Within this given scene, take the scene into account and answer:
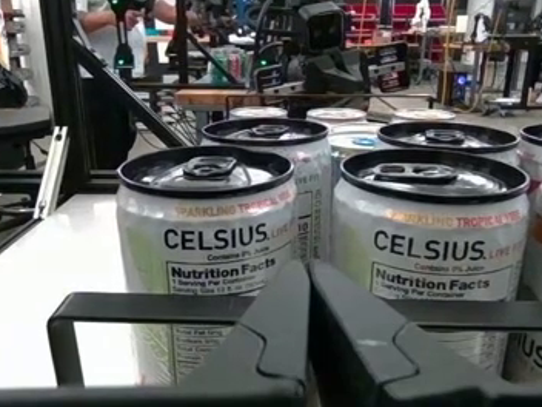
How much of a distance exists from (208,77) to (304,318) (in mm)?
2567

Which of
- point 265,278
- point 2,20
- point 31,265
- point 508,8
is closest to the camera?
point 265,278

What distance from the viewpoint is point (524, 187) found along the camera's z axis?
14.3 cm

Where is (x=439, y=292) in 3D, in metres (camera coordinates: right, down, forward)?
(0.046, 0.024, 0.137)

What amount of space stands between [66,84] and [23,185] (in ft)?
0.59

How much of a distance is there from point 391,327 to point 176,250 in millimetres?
73

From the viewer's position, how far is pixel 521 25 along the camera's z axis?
16.211 ft

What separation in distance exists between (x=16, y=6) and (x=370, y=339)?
15.178ft

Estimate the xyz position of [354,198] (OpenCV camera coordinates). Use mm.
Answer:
(25, -2, 148)

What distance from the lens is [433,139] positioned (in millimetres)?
206

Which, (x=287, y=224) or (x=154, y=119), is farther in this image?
(x=154, y=119)

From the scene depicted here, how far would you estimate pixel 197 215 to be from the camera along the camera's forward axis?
0.438ft

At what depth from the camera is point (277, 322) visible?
77 mm

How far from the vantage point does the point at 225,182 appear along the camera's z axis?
0.505 feet

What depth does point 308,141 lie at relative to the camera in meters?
0.20

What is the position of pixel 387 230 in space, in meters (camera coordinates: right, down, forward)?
(0.032, 0.007, 0.139)

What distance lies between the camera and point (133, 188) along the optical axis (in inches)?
5.57

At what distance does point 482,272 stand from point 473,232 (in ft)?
0.04

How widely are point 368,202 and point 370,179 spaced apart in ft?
0.06

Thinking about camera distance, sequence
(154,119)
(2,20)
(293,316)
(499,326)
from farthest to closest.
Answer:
1. (2,20)
2. (154,119)
3. (499,326)
4. (293,316)

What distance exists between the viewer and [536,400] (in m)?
0.04

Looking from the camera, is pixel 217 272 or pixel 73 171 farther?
pixel 73 171

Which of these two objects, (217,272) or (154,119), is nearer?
(217,272)
